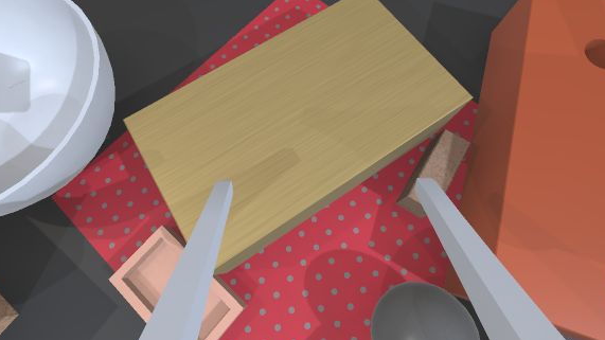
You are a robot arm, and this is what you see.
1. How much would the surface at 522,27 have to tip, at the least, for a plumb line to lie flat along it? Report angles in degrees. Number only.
1
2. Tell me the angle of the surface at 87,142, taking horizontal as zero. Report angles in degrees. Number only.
74
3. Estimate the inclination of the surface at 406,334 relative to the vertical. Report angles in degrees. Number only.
54
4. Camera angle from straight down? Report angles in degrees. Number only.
16
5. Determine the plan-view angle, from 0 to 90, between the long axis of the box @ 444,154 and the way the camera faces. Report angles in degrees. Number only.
33
